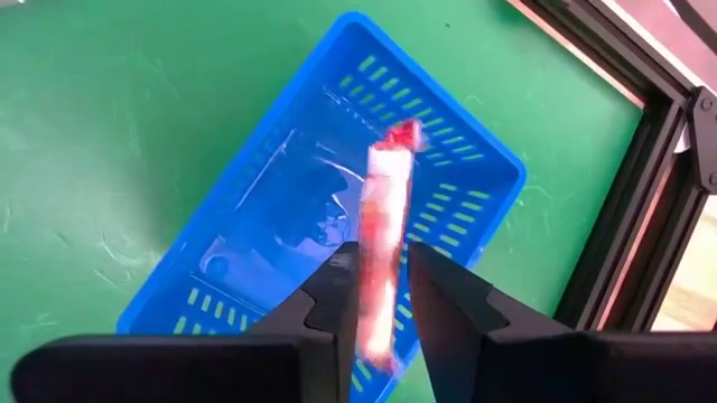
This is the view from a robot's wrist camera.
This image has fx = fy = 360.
Checking: how far is the candy bar at <382, 242> from my camera right now (inches)? A rough figure will do.
That's 4 inches.
Checking: how far is the blue bin at <335, 213> from my camera right now (inches)? A rough figure will do.
That's 8 inches.
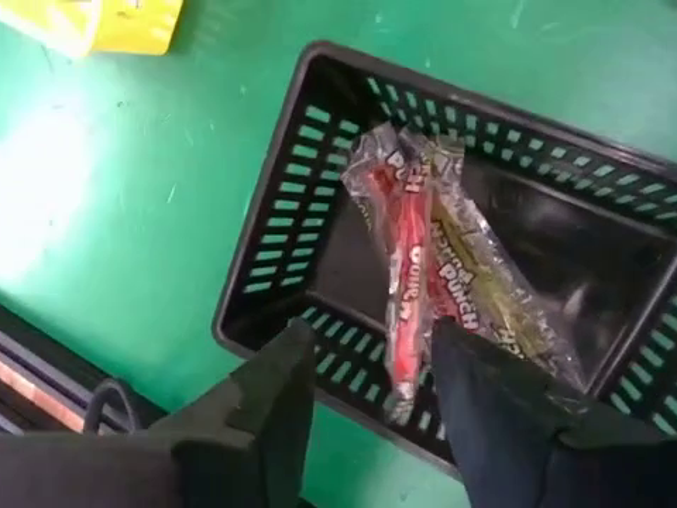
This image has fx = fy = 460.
Checking: how far is the surface at <406, 184> from my camera right now (inches)? A rough figure will do.
That's 6 inches.
Checking: how far is the black slotted plastic bin at <299, 212> from my camera right now (inches)? A rough figure will do.
That's 7 inches.
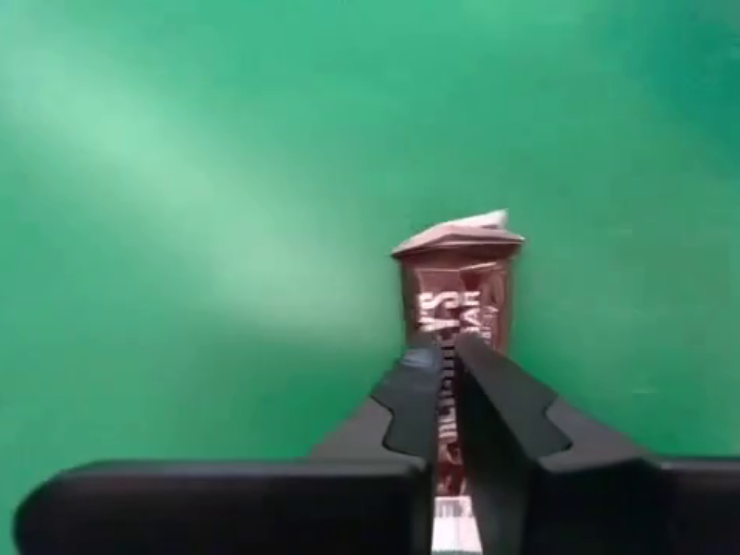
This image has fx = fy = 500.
Checking: how far is the candy at <455, 301> from my camera right now (inches)? A rough figure will do.
That's 5 inches.
Checking: how far is the surface at <8, 532> from my camera right now (inches)? A rough figure will do.
That's 6 inches.
